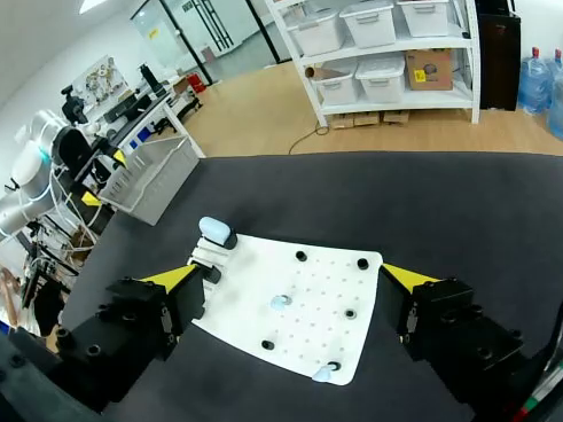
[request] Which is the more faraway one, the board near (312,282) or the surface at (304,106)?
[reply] The surface at (304,106) is the farther one.
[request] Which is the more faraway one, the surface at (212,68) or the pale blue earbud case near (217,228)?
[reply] The surface at (212,68) is the farther one.
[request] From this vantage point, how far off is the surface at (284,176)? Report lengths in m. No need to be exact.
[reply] The depth is 0.43 m.
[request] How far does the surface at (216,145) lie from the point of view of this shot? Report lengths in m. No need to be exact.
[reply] I'd estimate 2.35 m.
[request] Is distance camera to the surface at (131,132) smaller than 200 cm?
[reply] yes
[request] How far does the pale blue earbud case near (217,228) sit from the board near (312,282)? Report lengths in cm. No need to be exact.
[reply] About 15 cm, straight-line.
